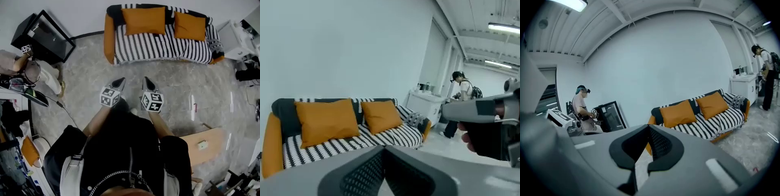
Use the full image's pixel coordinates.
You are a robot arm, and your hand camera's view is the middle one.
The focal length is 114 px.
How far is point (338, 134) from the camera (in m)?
0.881
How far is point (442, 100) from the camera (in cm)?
224.6
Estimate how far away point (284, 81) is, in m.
0.755
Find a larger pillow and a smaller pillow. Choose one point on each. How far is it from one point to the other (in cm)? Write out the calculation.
Larger pillow: pixel (327, 120), depth: about 84.7 cm
Smaller pillow: pixel (382, 115), depth: about 127.8 cm
Offset across the image: about 42.4 cm
Depth offset = 127.8 - 84.7 = 43.1 cm
Straight-line distance = sqrt(offset across the image^2 + depth offset^2) = sqrt(42.4^2 + 43.1^2) = 60.5 cm
